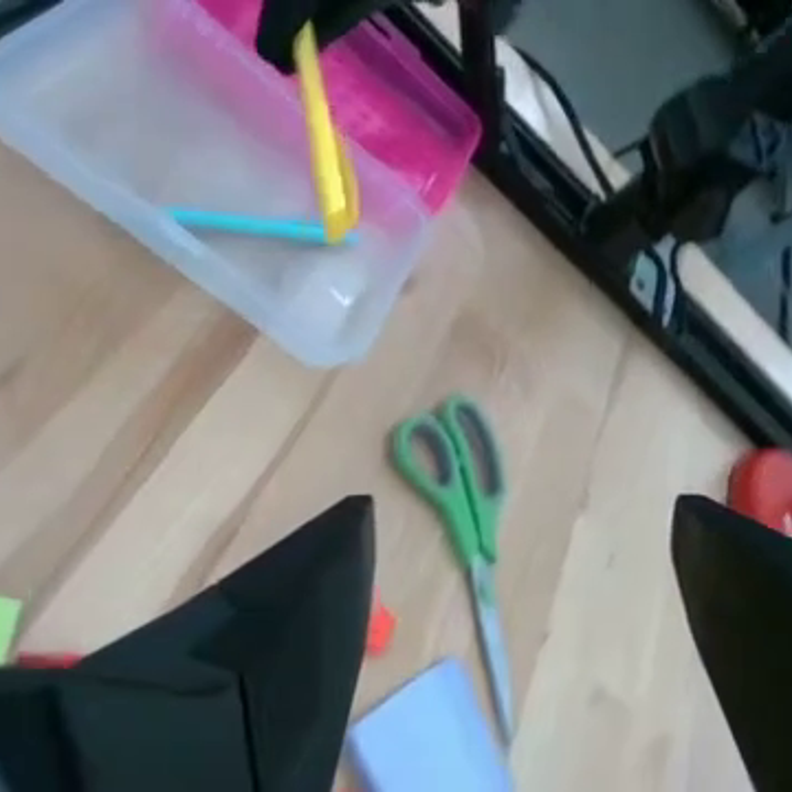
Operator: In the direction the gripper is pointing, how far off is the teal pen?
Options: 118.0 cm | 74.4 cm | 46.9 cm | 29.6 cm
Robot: 29.6 cm
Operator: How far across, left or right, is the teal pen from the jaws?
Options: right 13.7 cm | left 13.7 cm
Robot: left 13.7 cm
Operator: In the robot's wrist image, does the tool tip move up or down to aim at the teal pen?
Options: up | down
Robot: up
